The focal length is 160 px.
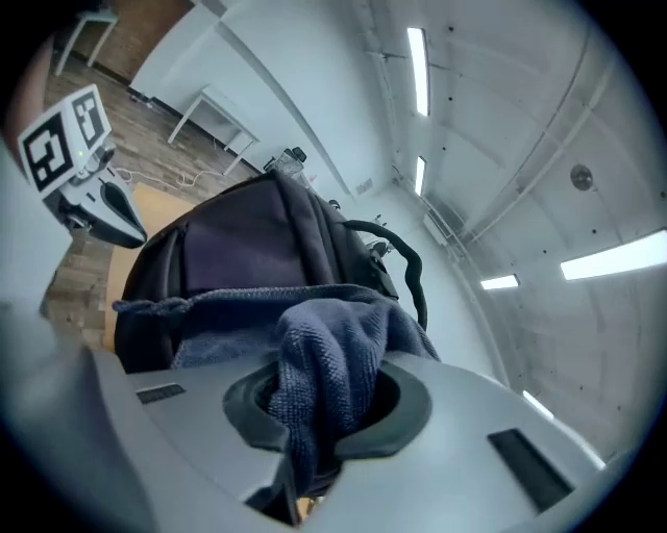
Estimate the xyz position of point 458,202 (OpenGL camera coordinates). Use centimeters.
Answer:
(291.3, 141.7, -289.0)

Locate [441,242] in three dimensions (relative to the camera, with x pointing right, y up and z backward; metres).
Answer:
(2.986, 0.603, -3.721)

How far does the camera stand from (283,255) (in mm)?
137

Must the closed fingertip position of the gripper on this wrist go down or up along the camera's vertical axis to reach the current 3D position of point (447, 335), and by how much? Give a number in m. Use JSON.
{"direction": "down", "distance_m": 1.829}

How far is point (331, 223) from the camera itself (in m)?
0.165

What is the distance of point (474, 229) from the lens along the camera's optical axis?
279.4cm

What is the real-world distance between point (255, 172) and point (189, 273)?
3.777m

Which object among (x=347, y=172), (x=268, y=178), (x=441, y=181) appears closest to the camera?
(x=268, y=178)

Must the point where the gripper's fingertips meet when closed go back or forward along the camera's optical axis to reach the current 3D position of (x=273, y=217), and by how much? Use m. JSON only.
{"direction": "forward", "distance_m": 0.032}

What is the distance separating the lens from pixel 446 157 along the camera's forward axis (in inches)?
92.15

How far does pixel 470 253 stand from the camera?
126.60 inches

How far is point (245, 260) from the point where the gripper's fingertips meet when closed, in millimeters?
85

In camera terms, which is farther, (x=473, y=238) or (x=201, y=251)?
(x=473, y=238)

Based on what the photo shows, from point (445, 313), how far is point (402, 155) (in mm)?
4312

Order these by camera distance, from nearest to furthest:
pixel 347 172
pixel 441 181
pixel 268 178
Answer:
pixel 268 178, pixel 441 181, pixel 347 172

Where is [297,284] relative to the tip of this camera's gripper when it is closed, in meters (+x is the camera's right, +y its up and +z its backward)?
(-0.022, 0.035, -0.028)

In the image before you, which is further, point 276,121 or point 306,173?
point 306,173

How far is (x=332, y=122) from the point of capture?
2515 mm

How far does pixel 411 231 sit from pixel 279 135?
4132 millimetres

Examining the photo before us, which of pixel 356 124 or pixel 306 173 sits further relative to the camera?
pixel 306 173

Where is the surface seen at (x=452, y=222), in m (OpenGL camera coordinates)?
(3.244, 1.120, -3.500)

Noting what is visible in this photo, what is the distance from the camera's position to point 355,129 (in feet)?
9.162

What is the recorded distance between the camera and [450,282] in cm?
361.0

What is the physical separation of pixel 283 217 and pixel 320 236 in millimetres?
39

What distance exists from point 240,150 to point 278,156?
2.590 feet

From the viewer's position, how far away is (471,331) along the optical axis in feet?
10.281

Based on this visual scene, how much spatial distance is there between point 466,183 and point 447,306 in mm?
2989
